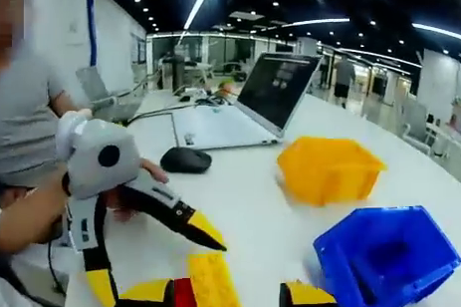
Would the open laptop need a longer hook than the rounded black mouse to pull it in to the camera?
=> yes
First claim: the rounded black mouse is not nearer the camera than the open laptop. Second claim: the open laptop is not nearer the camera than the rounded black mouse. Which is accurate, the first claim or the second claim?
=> the second claim
